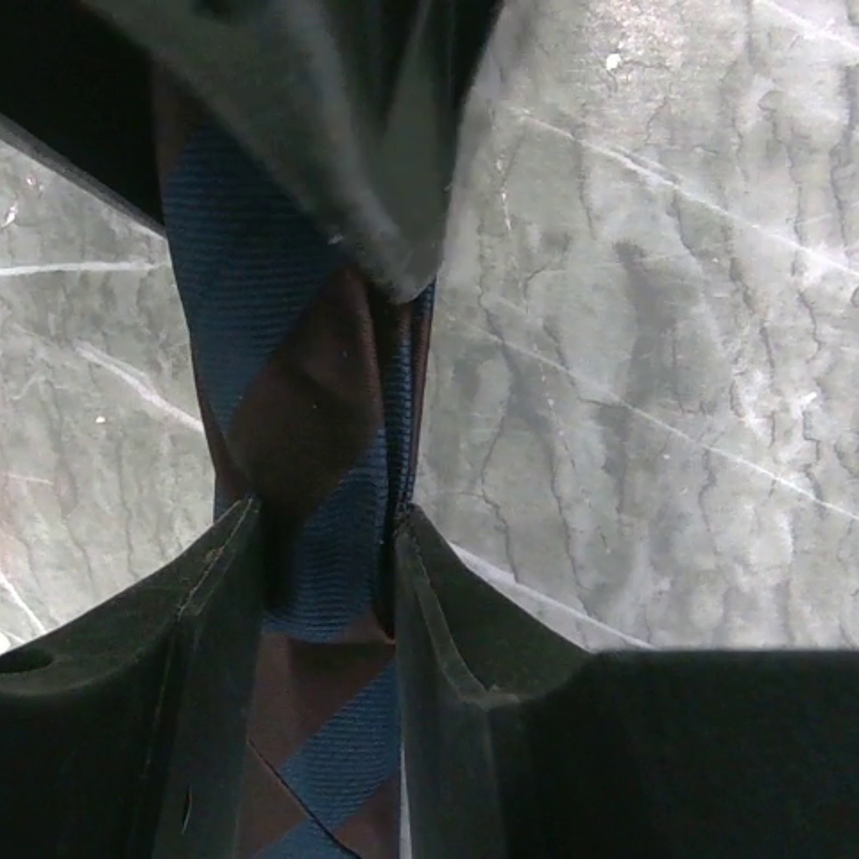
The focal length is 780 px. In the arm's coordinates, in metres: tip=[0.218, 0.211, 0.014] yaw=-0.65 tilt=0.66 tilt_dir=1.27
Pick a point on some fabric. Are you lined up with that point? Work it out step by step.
Fabric: at (306, 348)
Spot straight below the gripper: (325, 523)
Offset right in the image ≈ 0.002 m
Offset up in the image ≈ 0.037 m
Image right, in the arm's axes = (cos(yaw), sin(yaw)) = (cos(-0.65), sin(-0.65)) = (0.796, -0.605)
Image up, in the arm's axes = (-sin(yaw), cos(yaw)) = (0.605, 0.796)
Move = offset right × image right + offset up × image up = 0.002 × (0.796, -0.605) + 0.037 × (0.605, 0.796) = (0.024, 0.028) m
Goal = tip + move = (0.218, 0.211) + (0.024, 0.028) = (0.242, 0.239) m
Distance to move = √(0.024² + 0.028²) = 0.037 m
Lined up (within 0.02 m)? 0.037 ≥ 0.02, so no
